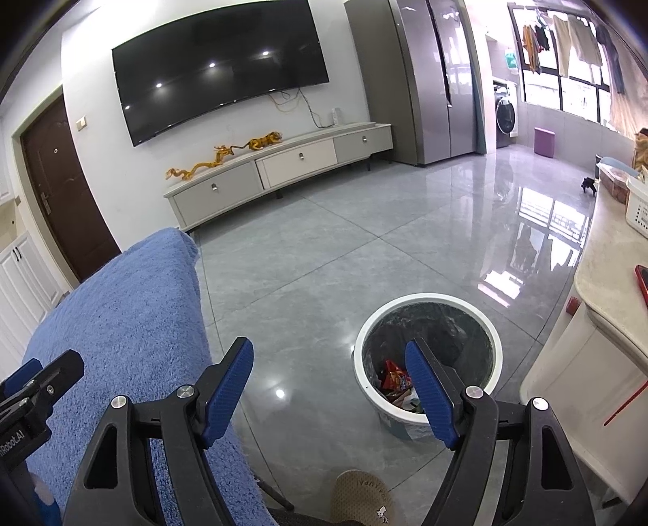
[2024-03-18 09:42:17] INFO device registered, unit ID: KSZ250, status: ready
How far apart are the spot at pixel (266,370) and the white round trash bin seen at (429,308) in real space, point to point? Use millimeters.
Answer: Roughly 492 mm
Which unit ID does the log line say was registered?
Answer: The registered unit ID is KSZ250.
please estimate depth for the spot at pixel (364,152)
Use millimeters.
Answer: Roughly 1824 mm
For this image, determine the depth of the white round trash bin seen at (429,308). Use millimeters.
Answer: Roughly 442 mm
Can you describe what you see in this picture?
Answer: A bright living room with a glossy tiled floor, a wall-mounted TV above a long low cabinet, a tall fridge, a seat draped in blue fabric, and a lined bin standing between two grippers with blue pads.
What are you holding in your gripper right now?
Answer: Nothing; the jaws of both grippers are open and empty.
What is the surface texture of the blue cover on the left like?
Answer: It looks soft and fluffy, like a thick towel.
